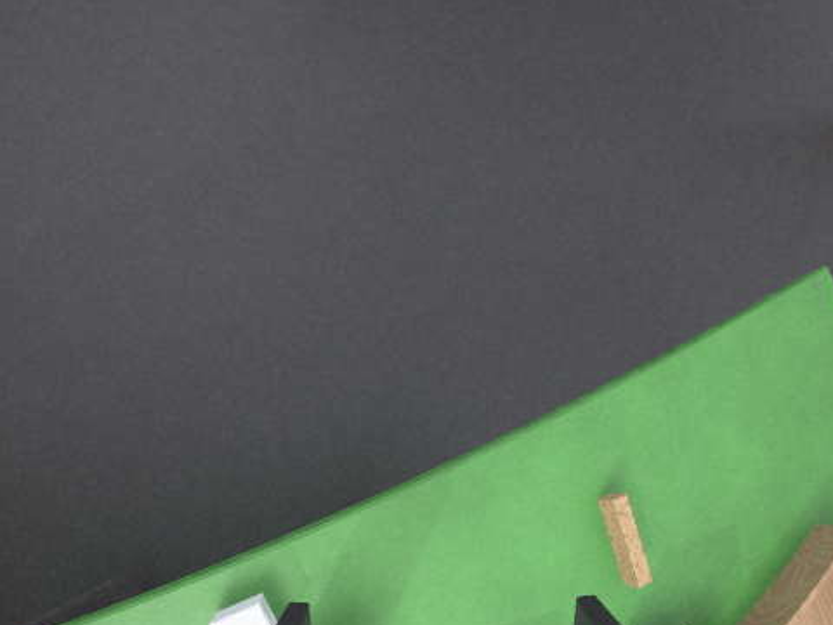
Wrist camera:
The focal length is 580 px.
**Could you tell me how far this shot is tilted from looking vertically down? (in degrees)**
20

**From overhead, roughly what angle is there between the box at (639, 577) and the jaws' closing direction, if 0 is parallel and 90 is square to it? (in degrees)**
71

